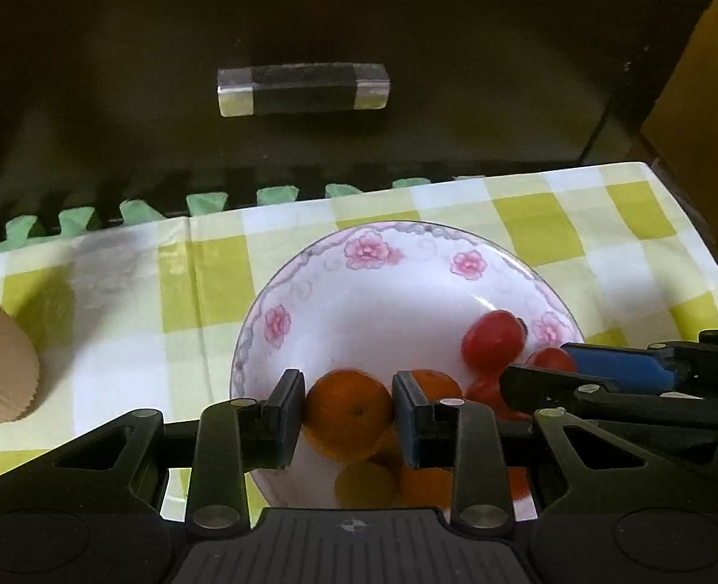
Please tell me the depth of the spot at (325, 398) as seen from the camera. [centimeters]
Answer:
14.3 centimeters
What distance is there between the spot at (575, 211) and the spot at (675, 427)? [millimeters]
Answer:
246 millimeters
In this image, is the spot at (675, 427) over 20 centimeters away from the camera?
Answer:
no
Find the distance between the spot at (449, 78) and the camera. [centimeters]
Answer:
24.3 centimeters
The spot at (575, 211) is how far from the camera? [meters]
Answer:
0.308 meters
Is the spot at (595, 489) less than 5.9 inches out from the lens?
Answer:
yes
